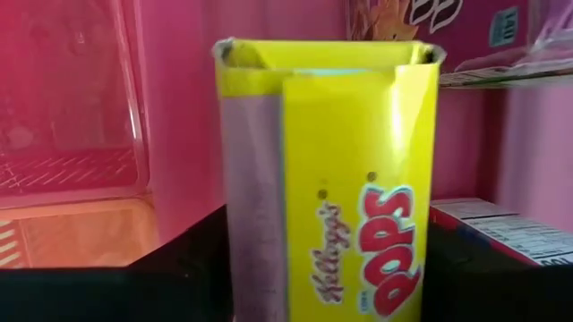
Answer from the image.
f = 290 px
1. Where do I need to move, side to side and up and down, to be pointing at the pink tray at [72, 144]? Round it.
13 centimeters left; 1 centimeter up.
2. Which way, up or down in its own camera frame, should the end effector shift to point directly at the yellow carton at [329, 102]?
Up.
3. In the direction the gripper is pointing, how far off is the pink tray at [72, 144]? Round it.
6 centimeters.
